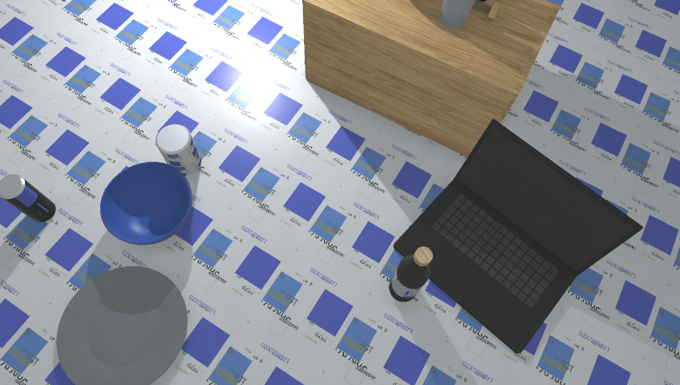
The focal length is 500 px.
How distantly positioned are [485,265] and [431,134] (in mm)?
332

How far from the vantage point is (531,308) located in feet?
3.373

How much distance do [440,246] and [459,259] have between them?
0.159 ft

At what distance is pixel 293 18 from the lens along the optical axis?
134.6 centimetres

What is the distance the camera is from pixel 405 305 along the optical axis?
1032mm

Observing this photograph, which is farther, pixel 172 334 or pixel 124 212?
pixel 124 212

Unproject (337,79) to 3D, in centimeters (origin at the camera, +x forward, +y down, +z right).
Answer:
(118.9, -27.2, -0.7)

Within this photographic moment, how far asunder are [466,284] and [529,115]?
0.481m

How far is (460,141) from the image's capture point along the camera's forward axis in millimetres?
1148

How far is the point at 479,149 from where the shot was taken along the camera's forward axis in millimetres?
1043

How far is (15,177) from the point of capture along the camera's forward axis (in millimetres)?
974

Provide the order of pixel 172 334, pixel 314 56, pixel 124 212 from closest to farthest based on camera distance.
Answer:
pixel 172 334 → pixel 124 212 → pixel 314 56

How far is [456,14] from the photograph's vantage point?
37.82 inches

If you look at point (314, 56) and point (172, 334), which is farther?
point (314, 56)

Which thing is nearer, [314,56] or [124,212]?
[124,212]

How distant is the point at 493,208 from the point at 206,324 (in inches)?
26.22

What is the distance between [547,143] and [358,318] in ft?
2.077

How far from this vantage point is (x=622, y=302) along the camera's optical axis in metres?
1.053

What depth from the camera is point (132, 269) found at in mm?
1028

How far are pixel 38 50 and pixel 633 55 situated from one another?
156.3 cm

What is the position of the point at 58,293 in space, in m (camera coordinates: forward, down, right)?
(1.016, 0.206, -0.578)

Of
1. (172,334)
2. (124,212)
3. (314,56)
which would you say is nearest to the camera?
(172,334)

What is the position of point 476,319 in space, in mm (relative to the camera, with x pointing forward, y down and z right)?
(1022, 262, 282)
